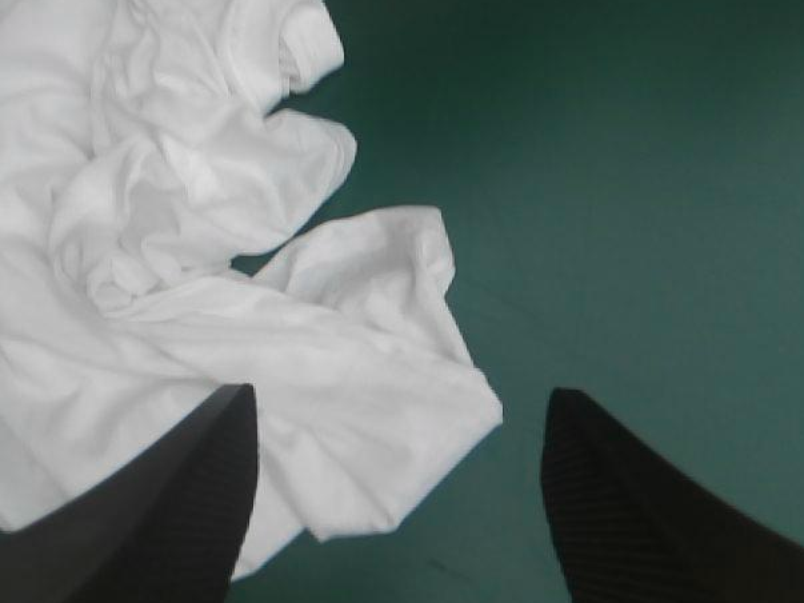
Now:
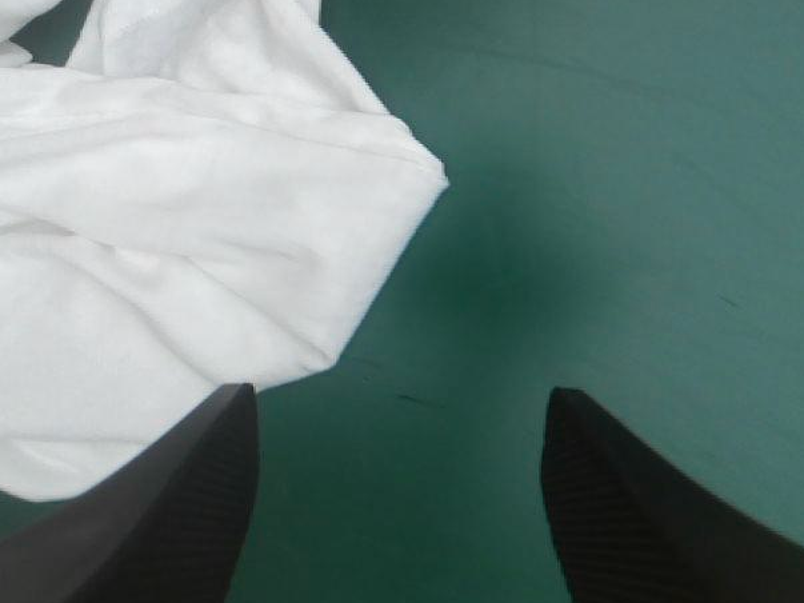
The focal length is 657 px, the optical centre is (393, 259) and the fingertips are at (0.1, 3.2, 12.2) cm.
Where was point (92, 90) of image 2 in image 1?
[282, 305]
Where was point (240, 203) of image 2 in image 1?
[363, 403]
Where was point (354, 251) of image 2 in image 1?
[435, 453]
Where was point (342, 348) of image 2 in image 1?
[403, 518]
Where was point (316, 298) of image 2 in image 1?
[399, 480]
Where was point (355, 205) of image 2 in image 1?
[443, 423]
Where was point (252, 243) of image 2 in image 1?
[368, 433]
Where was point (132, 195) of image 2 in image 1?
[289, 380]
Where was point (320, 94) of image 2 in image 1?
[434, 344]
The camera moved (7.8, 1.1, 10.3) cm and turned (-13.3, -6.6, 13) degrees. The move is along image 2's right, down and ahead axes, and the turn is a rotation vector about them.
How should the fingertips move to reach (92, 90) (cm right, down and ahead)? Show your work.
In image 1: (282, 305)
Lens distortion: small
Without the rotation = (282, 305) rotated by (13.3, 6.6, -13) degrees = (354, 168)
Shift in x = 354 − 92 = 262 px
Pixels from centre = 354 − 393 = -39 px
Depth = (focal length × move right − pixels from centre × move ahead) / shift = (657 × 7.8 − (-39) × 10.3) / 262 = (5124.6 − (-401.7)) / 262 = 5526.3 / 262 = 21.1 cm
Right of the camera ≈ -9.5 cm
Down from the camera ≈ -5.4 cm
Offset = (right, down, depth) − fingertips = (-9.5, -5.4, 21.1) − (0.1, 3.2, 12.2) = (-9.6, -8.6, 8.9) cm
Would the fingertips close on that exact spot? no
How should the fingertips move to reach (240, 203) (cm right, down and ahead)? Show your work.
In image 1: (363, 403)
Lens distortion: small
Without the rotation = (363, 403) rotated by (13.3, 6.6, -13) degrees = (454, 244)
Shift in x = 454 − 240 = 214 px
Pixels from centre = 454 − 393 = 61 px
Depth = (focal length × move right − pixels from centre × move ahead) / shift = (657 × 7.8 − 61 × 10.3) / 214 = (5124.6 − 628.3) / 214 = 4496.3 / 214 = 21.0 cm
Right of the camera = (x − centre x) × depth / focal length = (240 − 393) × 21.0 / 657 = -4.9 cm
Down from the camera = (y − centre y) × depth / focal length = (203 − 259) × 21.0 / 657 = -1.8 cm
Offset = (right, down, depth) − fingertips = (-4.9, -1.8, 21.0) − (0.1, 3.2, 12.2) = (-5.0, -5.0, 8.8) cm
Would the fingertips close on that exact spot? no
